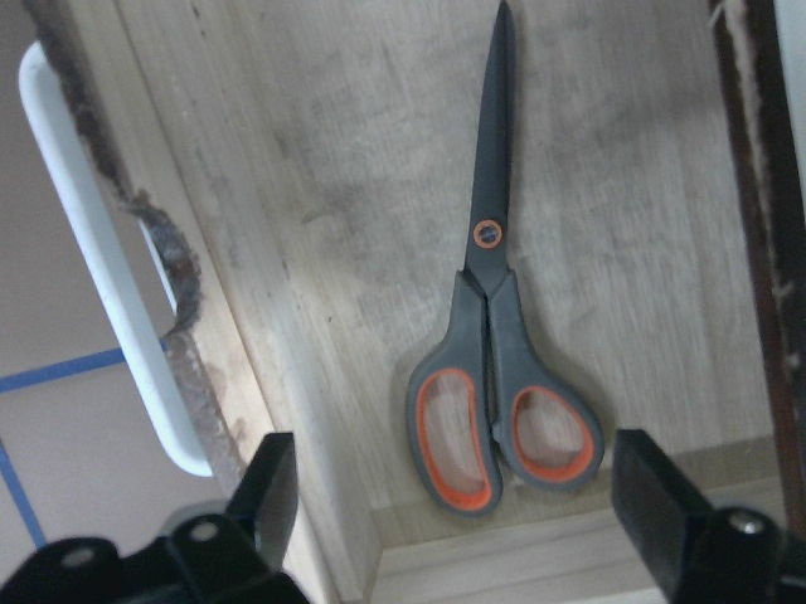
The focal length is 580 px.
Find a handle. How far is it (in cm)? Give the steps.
Location: (455, 365)
Edge pixels: (407, 399), (485, 392)
Span in the image = sqrt((485 - 407)^2 + (399 - 392)^2) = 78 px
True span: about 3.2 cm
Depth = focal length * true span / span in the image = 580 * 3.2 / 78 = 23.8 cm
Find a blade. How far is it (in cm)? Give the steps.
Location: (494, 147)
Edge pixels: (477, 146), (510, 148)
Span in the image = sqrt((510 - 477)^2 + (148 - 146)^2) = 33 px
True span: about 1.2 cm
Depth = focal length * true span / span in the image = 580 * 1.2 / 33 = 21.1 cm
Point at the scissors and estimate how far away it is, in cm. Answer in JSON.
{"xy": [485, 352], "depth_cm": 23.1}
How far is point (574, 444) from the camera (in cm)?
23.9
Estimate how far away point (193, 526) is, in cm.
9.9
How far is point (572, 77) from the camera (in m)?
0.215
